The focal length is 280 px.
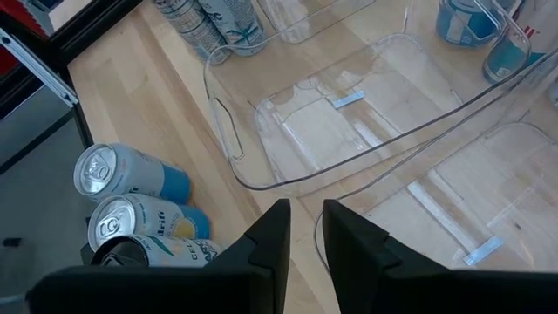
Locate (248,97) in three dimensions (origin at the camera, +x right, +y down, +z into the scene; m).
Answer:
(-0.044, -0.087, 0.400)

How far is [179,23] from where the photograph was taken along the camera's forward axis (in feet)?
1.16

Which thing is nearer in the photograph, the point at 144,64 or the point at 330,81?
the point at 330,81

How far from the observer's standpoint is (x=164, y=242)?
0.23 metres

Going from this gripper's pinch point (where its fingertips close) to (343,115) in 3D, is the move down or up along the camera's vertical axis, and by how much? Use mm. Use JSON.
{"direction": "up", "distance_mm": 72}

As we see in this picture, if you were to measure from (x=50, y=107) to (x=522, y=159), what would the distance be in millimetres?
2489

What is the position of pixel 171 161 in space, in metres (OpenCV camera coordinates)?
(-0.157, 0.004, 0.408)

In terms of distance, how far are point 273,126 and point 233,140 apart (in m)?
0.06

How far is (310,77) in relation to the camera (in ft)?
1.24

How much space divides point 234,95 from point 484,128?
309 millimetres

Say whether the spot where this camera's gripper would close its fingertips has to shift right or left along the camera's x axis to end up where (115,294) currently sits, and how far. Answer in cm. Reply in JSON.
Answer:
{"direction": "left", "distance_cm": 3.1}

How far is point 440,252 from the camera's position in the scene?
0.899 ft

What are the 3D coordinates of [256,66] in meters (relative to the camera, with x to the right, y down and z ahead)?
(-0.033, -0.134, 0.411)

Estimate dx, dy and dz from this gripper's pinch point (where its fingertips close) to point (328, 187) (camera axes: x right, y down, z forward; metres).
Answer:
(0.045, 0.014, 0.218)

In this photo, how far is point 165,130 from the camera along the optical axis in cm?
42.9

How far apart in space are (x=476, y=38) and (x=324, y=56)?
0.17 m

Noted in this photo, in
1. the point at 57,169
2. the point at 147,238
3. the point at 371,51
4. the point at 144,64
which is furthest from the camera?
the point at 57,169

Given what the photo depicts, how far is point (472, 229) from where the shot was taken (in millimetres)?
271

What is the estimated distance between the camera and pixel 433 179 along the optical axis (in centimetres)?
29.5

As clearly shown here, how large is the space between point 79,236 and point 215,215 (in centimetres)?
161.6

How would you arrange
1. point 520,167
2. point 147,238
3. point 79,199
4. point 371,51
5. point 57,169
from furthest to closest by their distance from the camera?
point 57,169
point 79,199
point 371,51
point 520,167
point 147,238

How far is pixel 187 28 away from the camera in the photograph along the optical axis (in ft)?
1.18

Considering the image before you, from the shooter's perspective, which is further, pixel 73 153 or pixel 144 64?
pixel 73 153

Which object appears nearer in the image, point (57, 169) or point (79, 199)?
point (79, 199)

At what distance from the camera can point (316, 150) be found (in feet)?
1.13

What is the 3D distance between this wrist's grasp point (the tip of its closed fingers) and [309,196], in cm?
22.5

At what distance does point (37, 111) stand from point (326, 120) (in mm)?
2328
